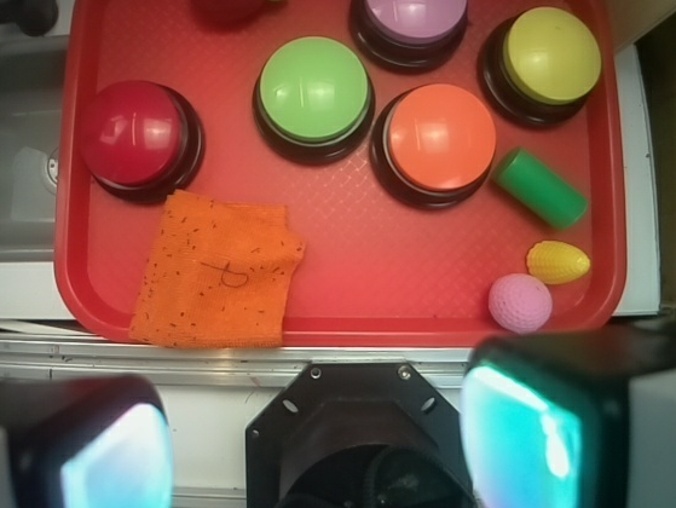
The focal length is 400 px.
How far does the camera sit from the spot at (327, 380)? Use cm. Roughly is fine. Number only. 28
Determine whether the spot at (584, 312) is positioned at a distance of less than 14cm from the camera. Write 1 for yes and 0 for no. 0
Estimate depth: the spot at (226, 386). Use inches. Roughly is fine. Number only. 11
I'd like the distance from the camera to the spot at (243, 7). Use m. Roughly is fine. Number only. 0.28
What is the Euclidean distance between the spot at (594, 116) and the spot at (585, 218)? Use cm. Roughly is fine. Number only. 8
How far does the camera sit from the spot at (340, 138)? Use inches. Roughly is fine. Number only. 11
